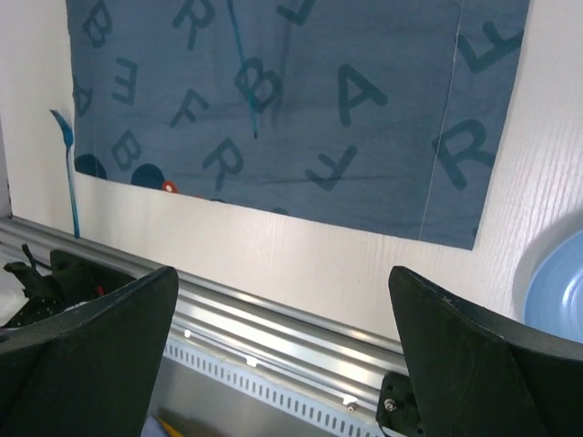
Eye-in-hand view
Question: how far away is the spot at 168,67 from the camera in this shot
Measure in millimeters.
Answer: ~452 millimetres

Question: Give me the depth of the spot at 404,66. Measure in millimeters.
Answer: ~333 millimetres

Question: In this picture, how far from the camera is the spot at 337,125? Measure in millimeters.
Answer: ~373 millimetres

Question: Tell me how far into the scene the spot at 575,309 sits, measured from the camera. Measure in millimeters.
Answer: ~312 millimetres

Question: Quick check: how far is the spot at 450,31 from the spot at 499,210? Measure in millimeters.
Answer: ~167 millimetres

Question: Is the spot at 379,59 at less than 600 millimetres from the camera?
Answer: yep

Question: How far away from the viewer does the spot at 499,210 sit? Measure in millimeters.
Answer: ~326 millimetres

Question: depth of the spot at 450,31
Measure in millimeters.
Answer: ~311 millimetres

